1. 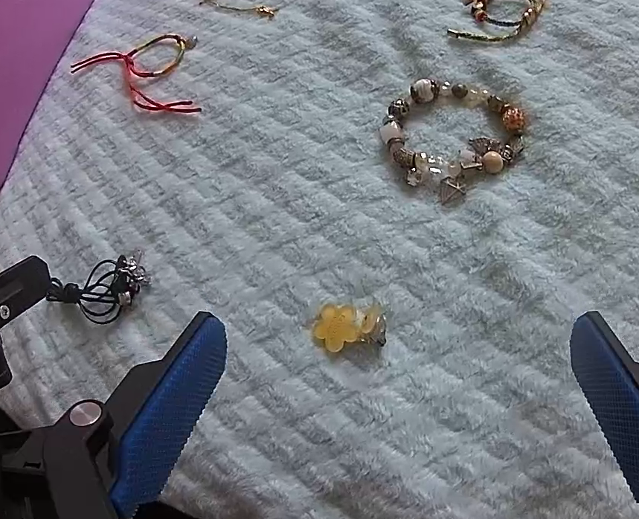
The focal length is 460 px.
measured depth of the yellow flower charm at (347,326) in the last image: 18.9 cm.
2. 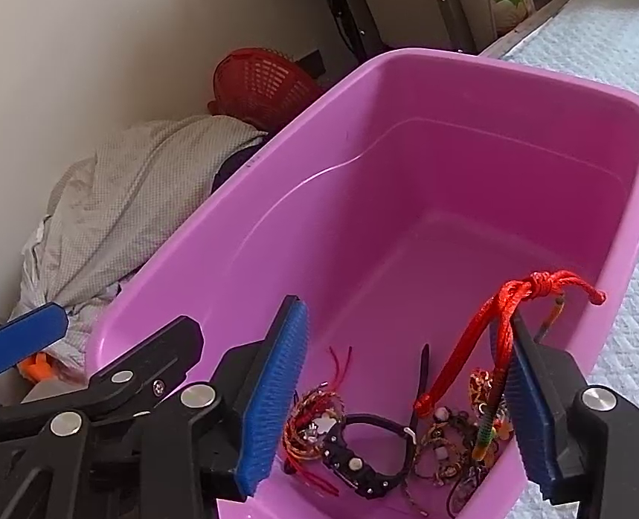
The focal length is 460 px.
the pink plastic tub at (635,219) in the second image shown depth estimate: 19.1 cm.
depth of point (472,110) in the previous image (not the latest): 20.9 cm.
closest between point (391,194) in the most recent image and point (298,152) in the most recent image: Point (298,152) in the most recent image.
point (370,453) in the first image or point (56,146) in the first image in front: Point (370,453) in the first image.
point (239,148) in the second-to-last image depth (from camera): 23.9 cm.
